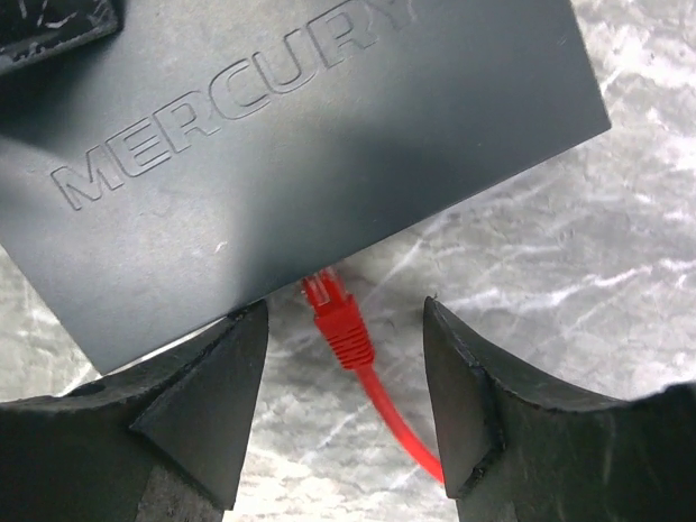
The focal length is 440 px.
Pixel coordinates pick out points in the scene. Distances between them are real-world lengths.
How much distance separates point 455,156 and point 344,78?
3.3 centimetres

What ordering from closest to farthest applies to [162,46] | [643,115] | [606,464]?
[606,464] → [162,46] → [643,115]

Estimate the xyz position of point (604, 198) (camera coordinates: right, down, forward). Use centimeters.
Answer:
(8.2, -2.0, 13.8)

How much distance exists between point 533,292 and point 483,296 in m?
0.017

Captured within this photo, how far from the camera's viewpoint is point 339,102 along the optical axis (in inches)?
4.22

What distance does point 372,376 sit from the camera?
6.04 inches

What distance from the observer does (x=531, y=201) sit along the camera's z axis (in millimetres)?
139

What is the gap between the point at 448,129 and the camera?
0.108 meters

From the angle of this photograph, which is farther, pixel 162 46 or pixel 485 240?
pixel 485 240

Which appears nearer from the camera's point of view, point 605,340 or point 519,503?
point 519,503

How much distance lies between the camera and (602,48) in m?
0.124

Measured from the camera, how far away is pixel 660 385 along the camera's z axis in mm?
157

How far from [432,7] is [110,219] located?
0.096 meters

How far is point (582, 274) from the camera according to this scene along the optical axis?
5.73 inches

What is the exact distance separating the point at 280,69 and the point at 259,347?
0.263 ft

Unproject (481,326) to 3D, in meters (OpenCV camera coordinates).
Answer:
(0.046, 0.023, 0.152)

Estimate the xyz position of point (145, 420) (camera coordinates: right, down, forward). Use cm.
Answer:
(-3.1, 2.4, 6.7)

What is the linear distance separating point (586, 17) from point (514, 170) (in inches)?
2.10

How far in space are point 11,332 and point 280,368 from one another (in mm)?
97

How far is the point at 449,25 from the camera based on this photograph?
0.332 feet

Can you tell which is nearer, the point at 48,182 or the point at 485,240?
the point at 48,182

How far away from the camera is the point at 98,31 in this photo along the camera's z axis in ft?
0.326

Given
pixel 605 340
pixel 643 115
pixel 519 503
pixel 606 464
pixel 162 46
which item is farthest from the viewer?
pixel 605 340
